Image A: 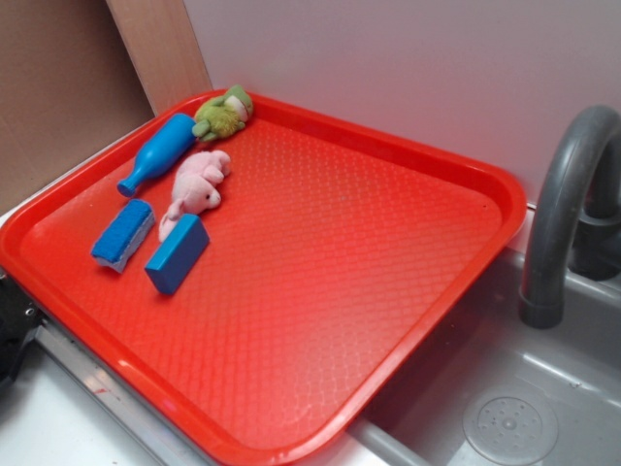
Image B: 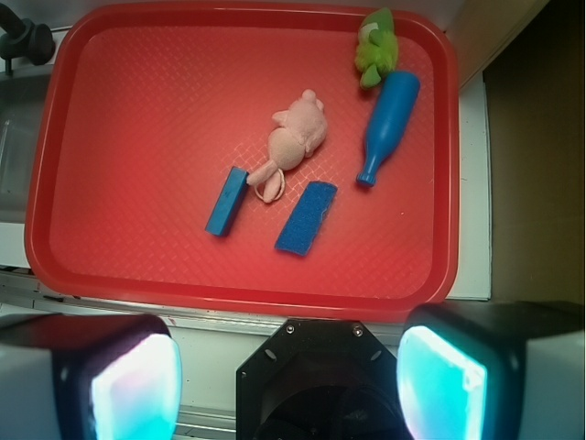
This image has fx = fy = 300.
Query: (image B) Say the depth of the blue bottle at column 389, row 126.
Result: approx. 0.264 m
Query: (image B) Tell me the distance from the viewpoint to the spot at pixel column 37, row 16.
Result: approx. 0.310 m
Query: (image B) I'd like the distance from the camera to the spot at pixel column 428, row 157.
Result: approx. 0.286 m
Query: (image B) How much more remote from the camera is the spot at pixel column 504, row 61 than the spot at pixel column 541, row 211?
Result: approx. 0.045 m
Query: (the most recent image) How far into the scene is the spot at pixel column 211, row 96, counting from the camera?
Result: approx. 0.302 m
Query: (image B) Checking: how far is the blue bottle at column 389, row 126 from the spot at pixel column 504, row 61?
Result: approx. 0.136 m
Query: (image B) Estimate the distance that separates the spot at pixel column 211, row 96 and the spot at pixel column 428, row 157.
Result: approx. 0.222 m
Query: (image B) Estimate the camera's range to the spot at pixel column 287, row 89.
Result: approx. 0.298 m
